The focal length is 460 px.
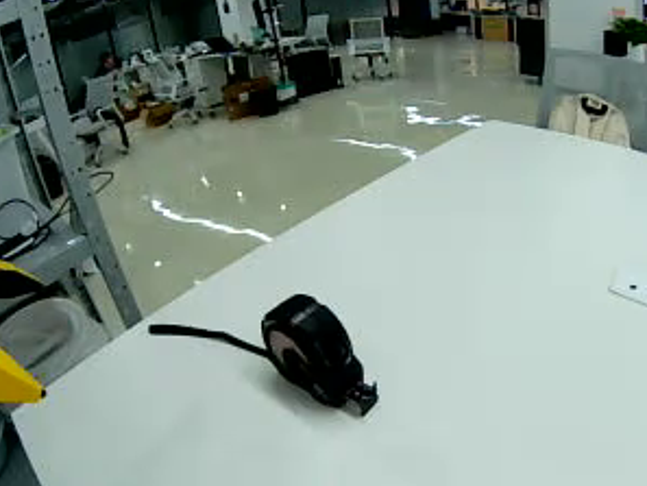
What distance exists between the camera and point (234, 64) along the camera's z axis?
4764 millimetres

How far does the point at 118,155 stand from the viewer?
4.344 meters

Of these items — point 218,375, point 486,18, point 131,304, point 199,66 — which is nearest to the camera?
point 218,375

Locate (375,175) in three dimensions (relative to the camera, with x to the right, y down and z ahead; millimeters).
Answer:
(336, -440, 2952)

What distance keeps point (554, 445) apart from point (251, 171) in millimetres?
3131

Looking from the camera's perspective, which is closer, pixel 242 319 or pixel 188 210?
pixel 242 319

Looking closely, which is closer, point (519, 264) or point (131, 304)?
point (519, 264)

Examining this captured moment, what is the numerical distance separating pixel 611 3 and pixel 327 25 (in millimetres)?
3394

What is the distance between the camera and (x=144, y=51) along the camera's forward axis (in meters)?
5.296

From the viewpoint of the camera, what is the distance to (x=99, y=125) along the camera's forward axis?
4050mm

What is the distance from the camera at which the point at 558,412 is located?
342mm

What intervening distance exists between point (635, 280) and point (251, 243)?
205.2cm

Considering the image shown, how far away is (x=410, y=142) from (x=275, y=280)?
3.006 meters

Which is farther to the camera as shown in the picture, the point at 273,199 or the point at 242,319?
the point at 273,199

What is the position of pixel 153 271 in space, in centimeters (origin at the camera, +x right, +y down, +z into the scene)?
(-88.5, 13.3, 228.6)

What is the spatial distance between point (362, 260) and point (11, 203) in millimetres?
881

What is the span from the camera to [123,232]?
2.771 meters

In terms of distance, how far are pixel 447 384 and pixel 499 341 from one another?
8.2cm

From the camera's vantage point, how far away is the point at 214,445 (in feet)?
1.203

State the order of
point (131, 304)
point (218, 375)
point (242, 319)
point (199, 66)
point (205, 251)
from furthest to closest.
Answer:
point (199, 66) → point (205, 251) → point (131, 304) → point (242, 319) → point (218, 375)

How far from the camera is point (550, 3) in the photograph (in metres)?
4.353

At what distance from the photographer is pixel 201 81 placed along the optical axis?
4769mm

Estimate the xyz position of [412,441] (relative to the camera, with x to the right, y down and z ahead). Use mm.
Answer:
(74, 160, 346)
